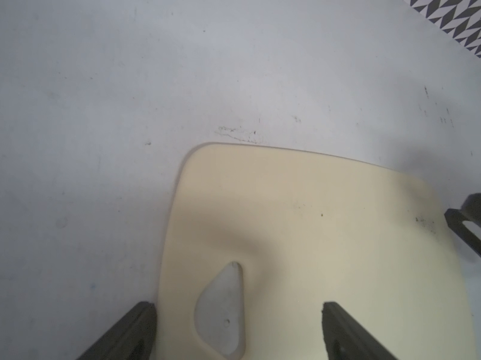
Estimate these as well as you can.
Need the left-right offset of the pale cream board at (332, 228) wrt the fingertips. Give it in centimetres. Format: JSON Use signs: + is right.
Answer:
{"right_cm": 8.6}
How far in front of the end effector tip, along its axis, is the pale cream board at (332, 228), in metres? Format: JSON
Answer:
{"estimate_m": 0.057}
